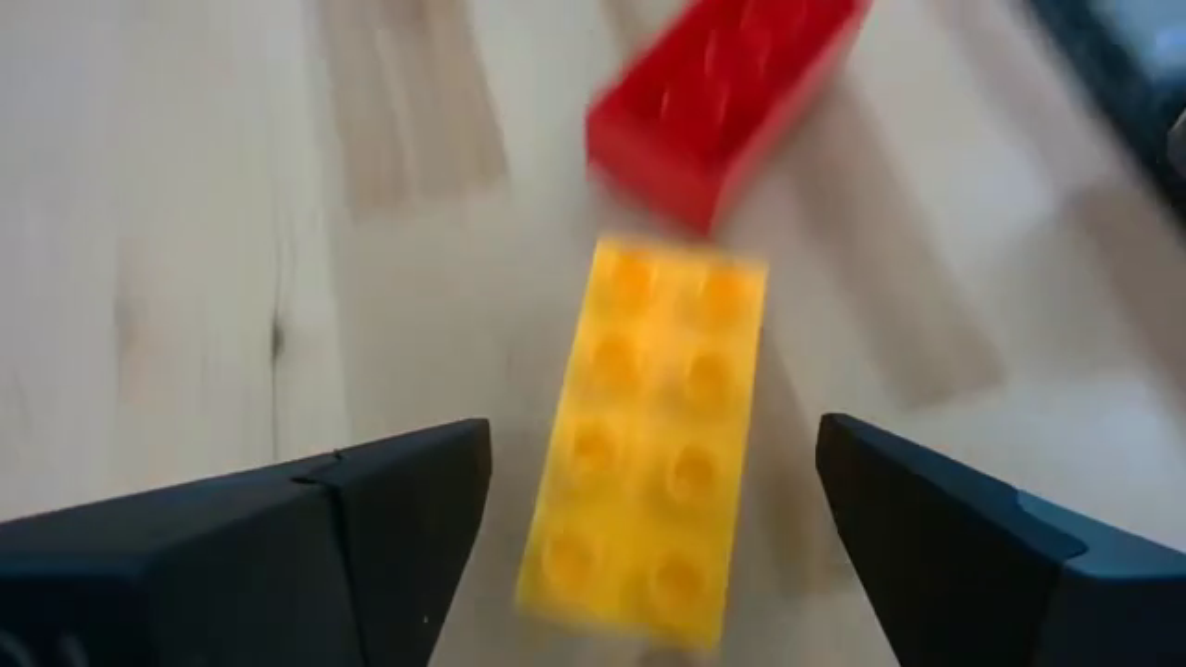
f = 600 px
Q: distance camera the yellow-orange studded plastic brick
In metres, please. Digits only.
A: 0.094
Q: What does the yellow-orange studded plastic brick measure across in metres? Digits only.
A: 0.030
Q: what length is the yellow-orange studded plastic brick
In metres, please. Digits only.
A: 0.062
